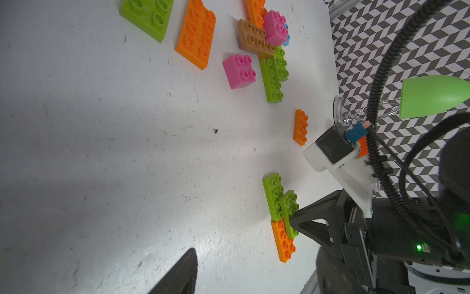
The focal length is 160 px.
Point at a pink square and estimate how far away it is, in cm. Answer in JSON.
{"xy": [240, 74], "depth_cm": 20.2}
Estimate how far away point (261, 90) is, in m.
0.264
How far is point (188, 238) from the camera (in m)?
0.158
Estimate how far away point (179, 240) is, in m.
0.153
